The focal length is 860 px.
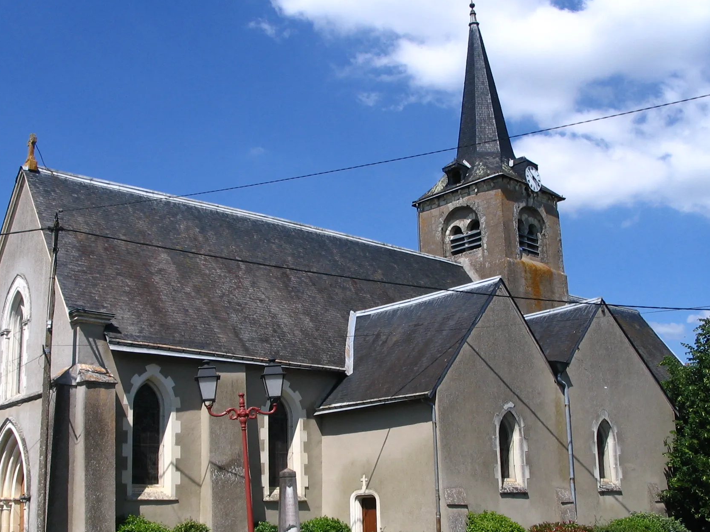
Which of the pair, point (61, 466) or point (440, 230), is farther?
point (440, 230)

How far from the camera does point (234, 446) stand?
741 inches

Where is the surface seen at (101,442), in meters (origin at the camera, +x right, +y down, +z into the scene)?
(-4.97, 3.46, 16.59)

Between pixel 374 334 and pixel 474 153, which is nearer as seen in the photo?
pixel 374 334

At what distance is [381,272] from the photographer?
1100 inches

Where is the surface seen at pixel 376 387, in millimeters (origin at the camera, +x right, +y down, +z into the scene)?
(514, 2910, 20580)

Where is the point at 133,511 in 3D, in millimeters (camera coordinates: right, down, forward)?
(-4584, 5067, 17506)

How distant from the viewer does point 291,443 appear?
2109 cm

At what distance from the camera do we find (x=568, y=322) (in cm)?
2438

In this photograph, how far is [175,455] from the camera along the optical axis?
1849cm

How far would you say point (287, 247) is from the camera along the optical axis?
2568cm

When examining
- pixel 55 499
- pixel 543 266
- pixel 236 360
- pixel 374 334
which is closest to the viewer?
pixel 55 499

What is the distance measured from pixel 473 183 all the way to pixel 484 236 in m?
2.08

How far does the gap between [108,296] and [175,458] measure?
3872 mm

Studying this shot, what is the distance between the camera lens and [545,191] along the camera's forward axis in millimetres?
34113

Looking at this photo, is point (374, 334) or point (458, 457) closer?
point (458, 457)

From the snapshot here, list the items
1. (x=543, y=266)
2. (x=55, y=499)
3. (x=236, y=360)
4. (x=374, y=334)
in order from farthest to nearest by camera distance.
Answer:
(x=543, y=266), (x=374, y=334), (x=236, y=360), (x=55, y=499)

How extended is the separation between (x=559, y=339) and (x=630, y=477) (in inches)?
168

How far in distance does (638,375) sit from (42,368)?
16.2 m

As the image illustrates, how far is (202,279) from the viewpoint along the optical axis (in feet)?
71.5

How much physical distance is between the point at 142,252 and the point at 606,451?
13.5 meters

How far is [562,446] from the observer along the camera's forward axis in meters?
21.9

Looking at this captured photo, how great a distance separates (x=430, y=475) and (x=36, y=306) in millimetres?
9661
